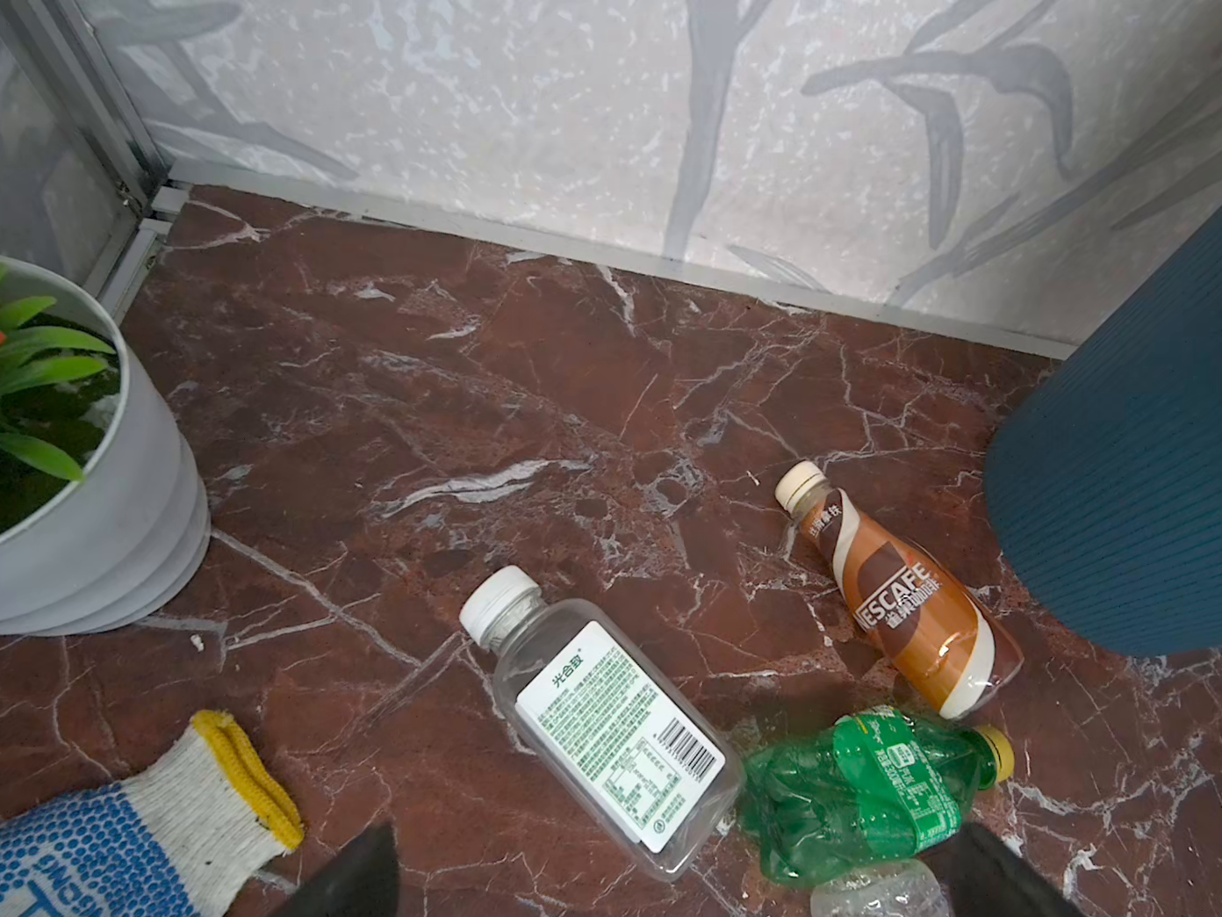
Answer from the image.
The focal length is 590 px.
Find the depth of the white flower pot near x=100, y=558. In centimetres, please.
22.9 cm
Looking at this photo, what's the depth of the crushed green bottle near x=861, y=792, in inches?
11.8 in
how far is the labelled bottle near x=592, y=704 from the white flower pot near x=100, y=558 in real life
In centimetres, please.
20.4 cm
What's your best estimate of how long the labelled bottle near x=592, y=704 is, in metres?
0.157 m
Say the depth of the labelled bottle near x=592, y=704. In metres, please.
0.286 m
